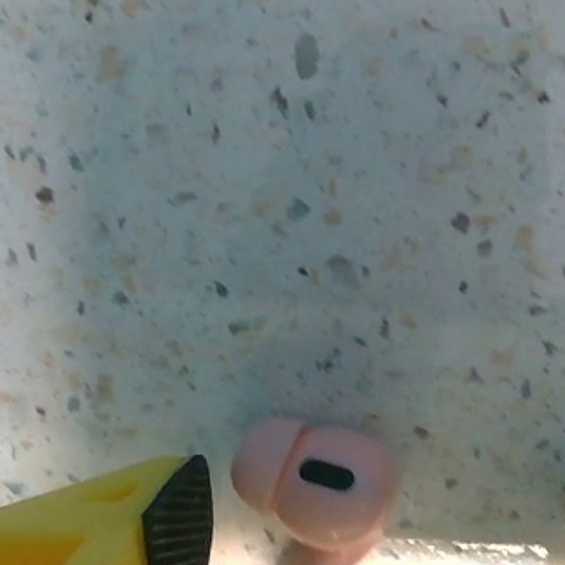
depth reading for the pink loose earbud at pixel (317, 481) ... 8 centimetres
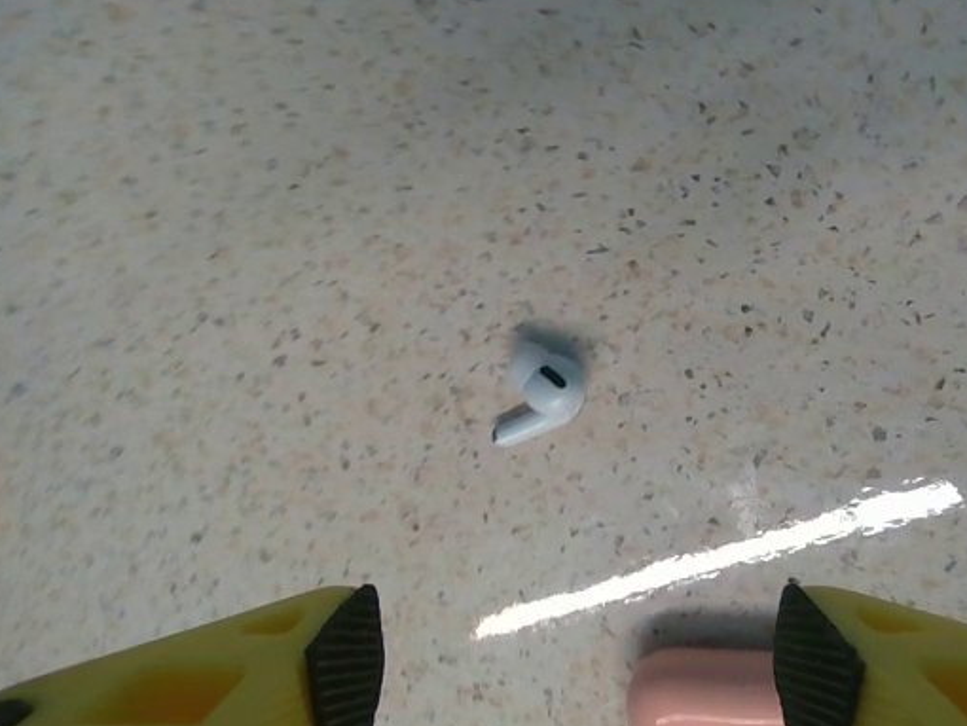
depth reading for the loose white earbud at pixel (541, 395) ... 18 centimetres
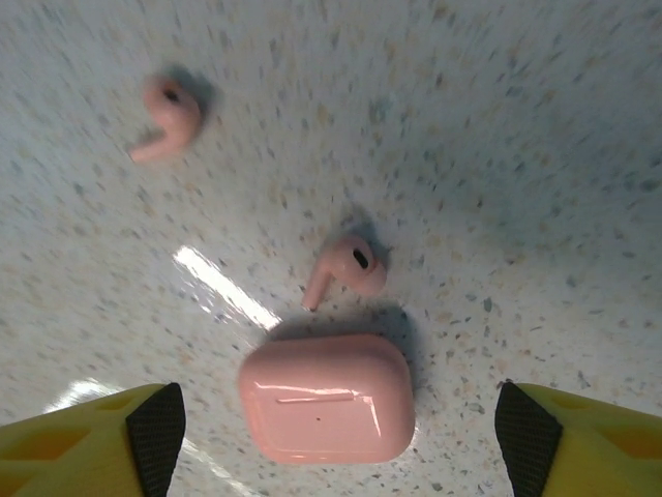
depth reading for the closed salmon-pink charging case at pixel (325, 399) ... 13 centimetres
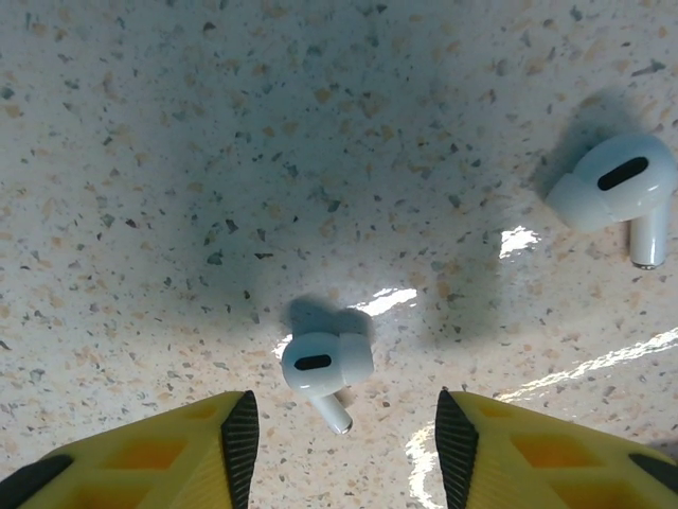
depth reading for the white earbud at pixel (324, 368) ... 10 centimetres
